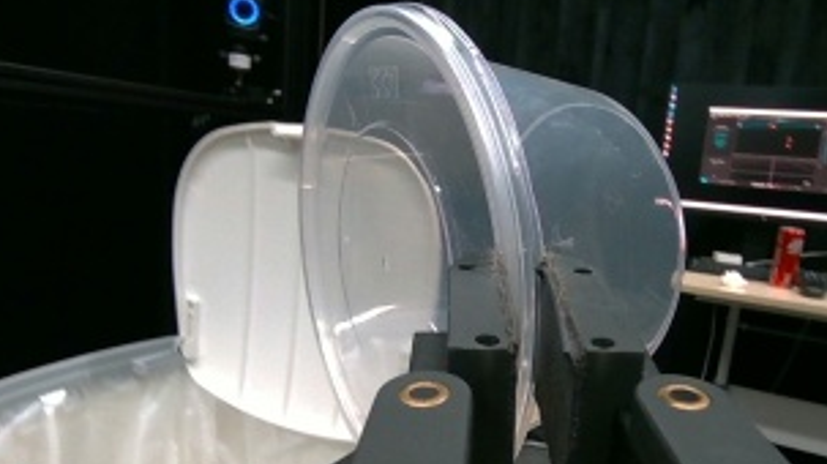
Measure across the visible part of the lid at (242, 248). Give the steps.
Physical span ≈ 15.7 cm
Edges: (220, 128), (274, 421)
Span in the image = sqrt((274 - 220)^2 + (421 - 128)^2) = 298 px
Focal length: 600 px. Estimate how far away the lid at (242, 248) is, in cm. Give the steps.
Distance = focal length * physical span / span in the image = 600 * 15.7 / 298 = 31.6 cm
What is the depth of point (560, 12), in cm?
204.5
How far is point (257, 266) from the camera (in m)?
0.313
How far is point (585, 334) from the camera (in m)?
0.081
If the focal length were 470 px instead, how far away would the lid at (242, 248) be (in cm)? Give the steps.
Distance = focal length * physical span / span in the image = 470 * 15.7 / 298 = 24.8 cm
